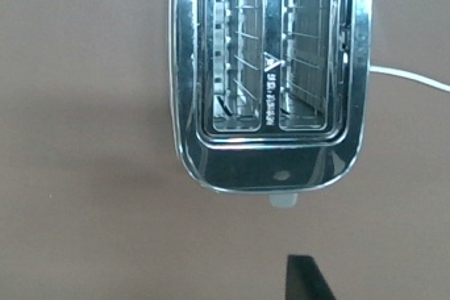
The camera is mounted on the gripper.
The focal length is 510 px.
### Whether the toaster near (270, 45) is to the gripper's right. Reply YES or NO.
YES

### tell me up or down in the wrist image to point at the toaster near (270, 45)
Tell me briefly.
Up from the camera's view.

